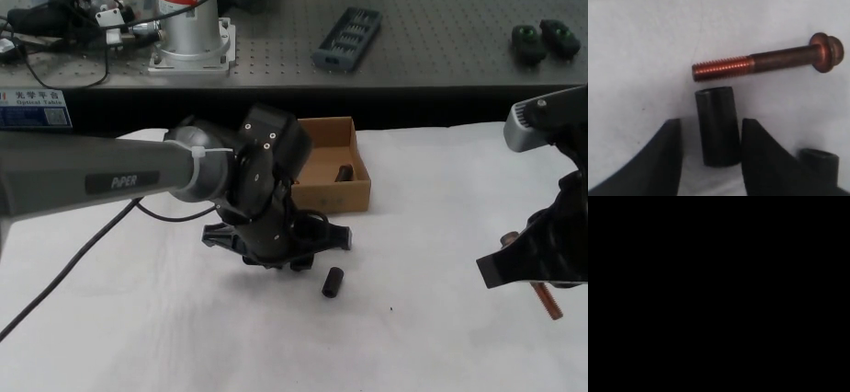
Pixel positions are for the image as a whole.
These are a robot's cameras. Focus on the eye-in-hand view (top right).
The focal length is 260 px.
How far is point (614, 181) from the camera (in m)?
0.070
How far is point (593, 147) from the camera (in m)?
0.121
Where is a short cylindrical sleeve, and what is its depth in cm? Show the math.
Position in the image: (718, 128)
Endpoints: (714, 88), (723, 166)
Size in pixels = √((723 − 714)² + (166 − 88)²) = 79 px
Physical size ≈ 3.5 cm
Depth = focal length × physical size ÷ size in pixels = 260 × 3.5 ÷ 79 = 11.5 cm
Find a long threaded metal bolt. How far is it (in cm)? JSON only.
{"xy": [766, 59], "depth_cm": 13.1}
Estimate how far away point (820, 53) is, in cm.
13.3
